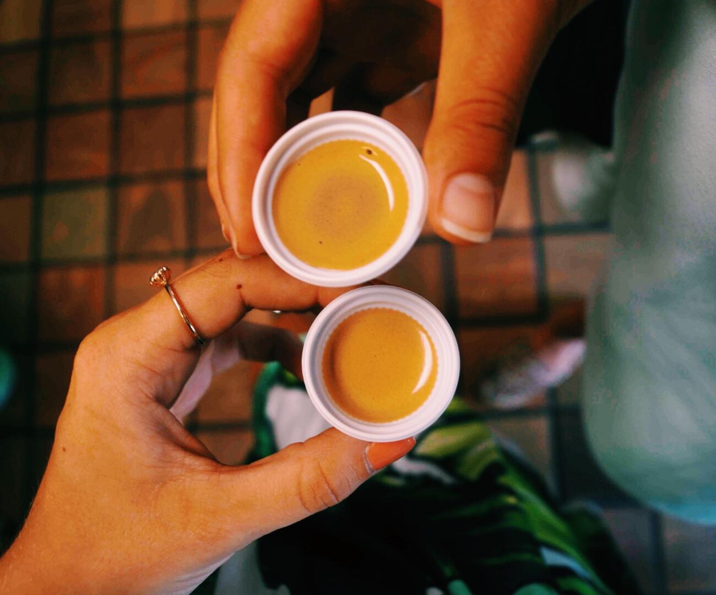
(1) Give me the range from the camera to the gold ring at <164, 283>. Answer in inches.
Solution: 7.5 inches
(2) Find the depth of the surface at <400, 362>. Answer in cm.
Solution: 19.4 centimeters
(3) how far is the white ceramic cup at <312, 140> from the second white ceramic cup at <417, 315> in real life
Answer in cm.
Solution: 5.4 centimeters
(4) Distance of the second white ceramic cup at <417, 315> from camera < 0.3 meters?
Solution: yes
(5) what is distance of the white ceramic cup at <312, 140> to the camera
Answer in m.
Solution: 0.177 meters
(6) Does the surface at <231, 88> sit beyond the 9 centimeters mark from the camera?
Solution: yes
